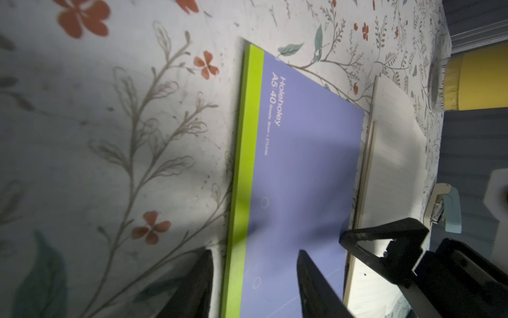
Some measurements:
Prompt: how far the notebook near <300, 126> from gripper fingers
Reply in plain English.
Response: Roughly 8.8cm.

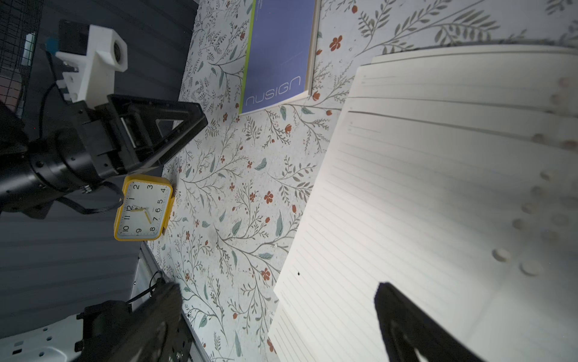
Prompt: how far the lined page near <292, 348> from gripper fingers
Reply in plain English.
Response: Roughly 18.8cm.

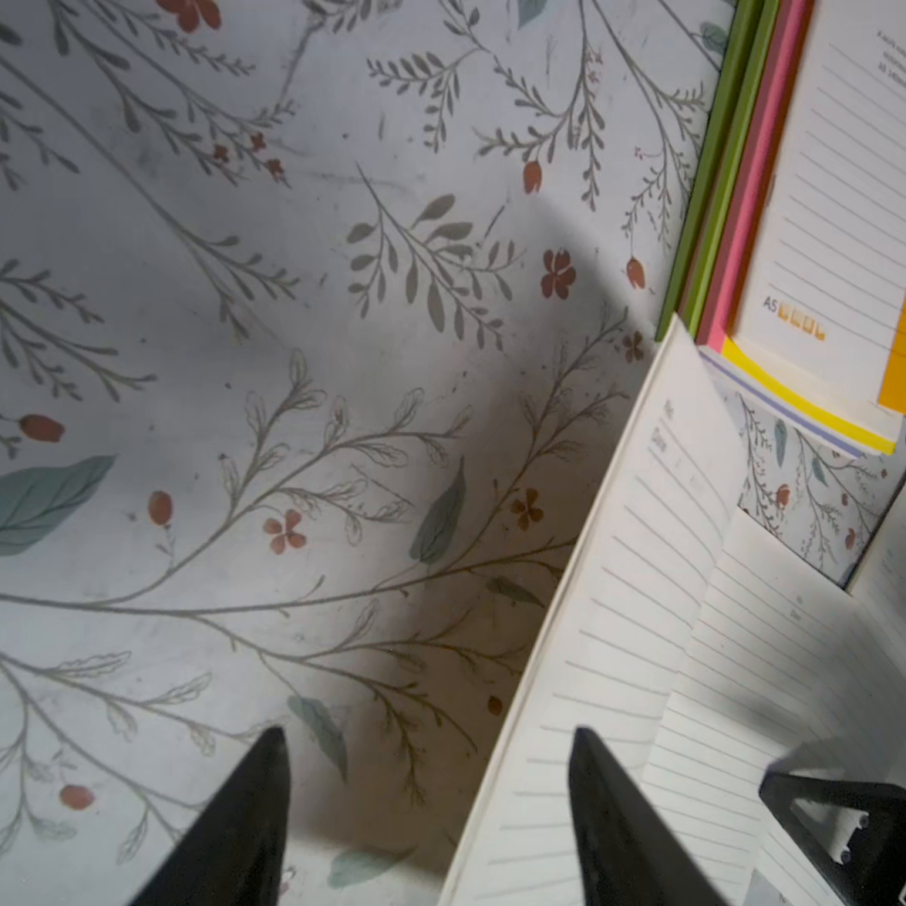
Prompt: how far the notebook near <729, 669> from gripper fingers
Reply in plain English.
Response: Roughly 22.5cm.

